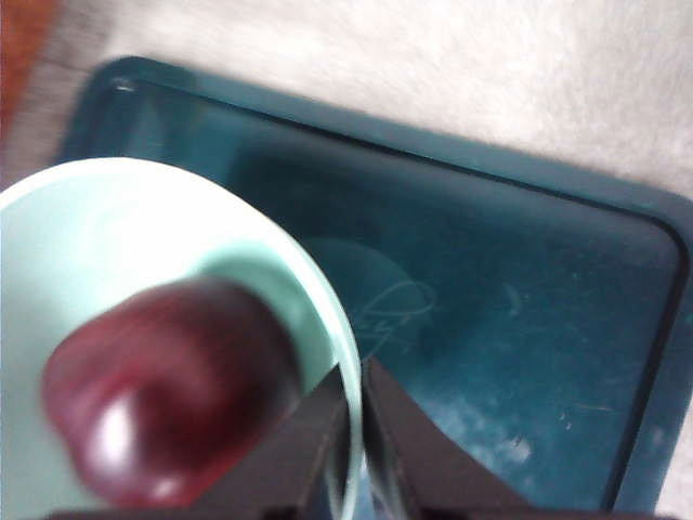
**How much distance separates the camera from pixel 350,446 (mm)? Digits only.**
105

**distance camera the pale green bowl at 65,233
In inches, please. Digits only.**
5.4

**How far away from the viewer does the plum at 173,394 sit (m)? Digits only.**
0.108

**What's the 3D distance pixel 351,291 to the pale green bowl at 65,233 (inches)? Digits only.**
3.9

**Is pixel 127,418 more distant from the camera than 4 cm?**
yes

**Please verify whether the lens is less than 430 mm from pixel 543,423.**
yes

